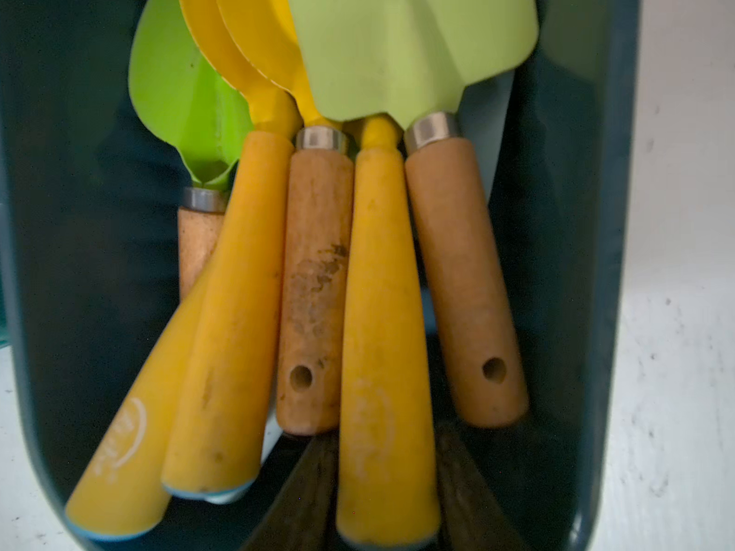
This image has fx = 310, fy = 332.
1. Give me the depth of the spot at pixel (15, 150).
0.094 m from the camera.
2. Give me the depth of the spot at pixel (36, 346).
That's 0.099 m.
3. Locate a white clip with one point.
The camera can't see the white clip from here.
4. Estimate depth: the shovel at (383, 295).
0.083 m, roughly.
